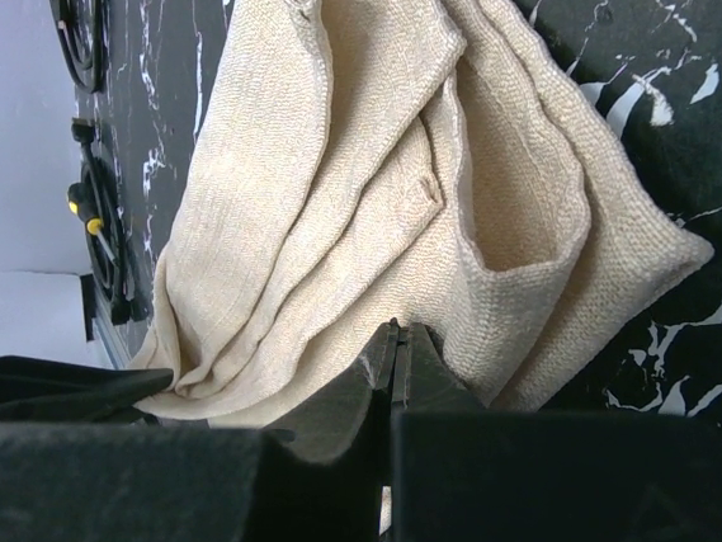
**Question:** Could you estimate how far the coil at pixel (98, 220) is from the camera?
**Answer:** The coil at pixel (98, 220) sits about 0.485 m away.

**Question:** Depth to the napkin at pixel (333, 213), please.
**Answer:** Depth: 0.164 m.

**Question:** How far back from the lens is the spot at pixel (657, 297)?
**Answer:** About 0.091 m.

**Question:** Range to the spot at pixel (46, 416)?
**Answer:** About 0.242 m.

